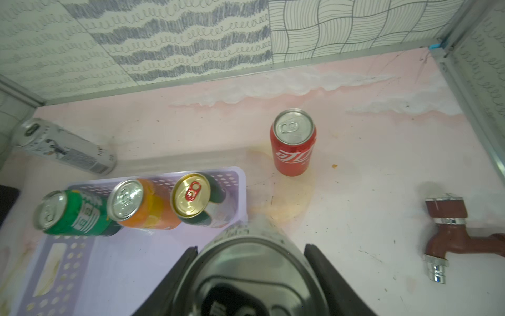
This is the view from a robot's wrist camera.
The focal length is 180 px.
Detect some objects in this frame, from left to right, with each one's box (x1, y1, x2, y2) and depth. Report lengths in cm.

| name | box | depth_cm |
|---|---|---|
| purple plastic basket | [11, 167, 247, 316] | 32.0 |
| green soda can | [33, 190, 122, 236] | 26.4 |
| orange soda can | [107, 179, 181, 230] | 23.8 |
| green and gold can | [170, 173, 236, 228] | 22.2 |
| red soda can | [270, 108, 316, 176] | 23.8 |
| brown faucet | [424, 194, 505, 284] | 23.8 |

